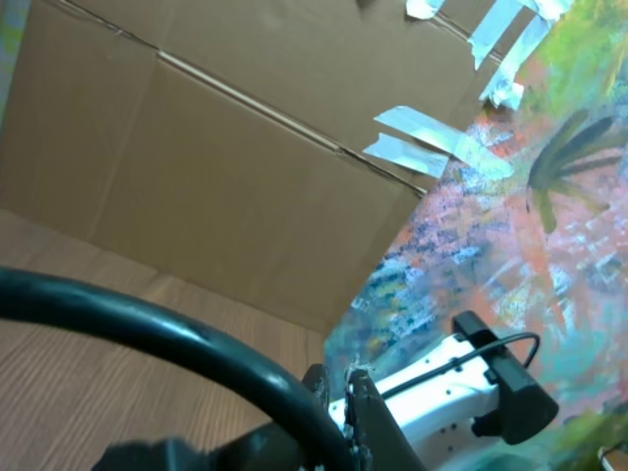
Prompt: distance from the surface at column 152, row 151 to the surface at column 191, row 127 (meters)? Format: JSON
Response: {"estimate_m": 0.097}

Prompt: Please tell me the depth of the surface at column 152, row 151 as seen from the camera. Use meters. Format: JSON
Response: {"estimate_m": 0.889}

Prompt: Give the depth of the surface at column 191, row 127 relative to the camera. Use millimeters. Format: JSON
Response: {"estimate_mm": 871}

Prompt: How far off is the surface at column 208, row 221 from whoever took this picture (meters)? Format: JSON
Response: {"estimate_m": 0.960}

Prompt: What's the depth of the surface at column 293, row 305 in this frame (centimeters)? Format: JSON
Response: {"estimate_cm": 106.7}

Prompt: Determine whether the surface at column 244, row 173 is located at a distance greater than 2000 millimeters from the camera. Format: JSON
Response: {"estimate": false}

